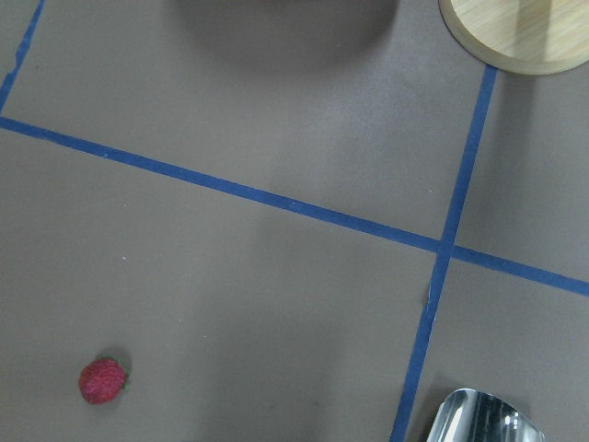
- checking depth order, the berry at (x=102, y=379) or the surface at (x=23, y=93) nearer the camera?
- the berry at (x=102, y=379)
- What is the true 3D distance from the surface at (x=276, y=309) to the berry at (x=102, y=379)? In inches, please.
- about 5.3 in
- Estimate depth: the surface at (x=327, y=254). In inches, please.
- about 13.1 in
- What's the distance to the surface at (x=323, y=60) from the camera position? In inches, please.
- about 14.2 in
- Of the surface at (x=329, y=418) and the surface at (x=437, y=16), which has the smaller depth?
- the surface at (x=329, y=418)
- what depth is the surface at (x=276, y=309) at
In inches, please.
- about 12.9 in
- Let me know whether the surface at (x=335, y=378) is farther from the camera than 7 in.
- yes
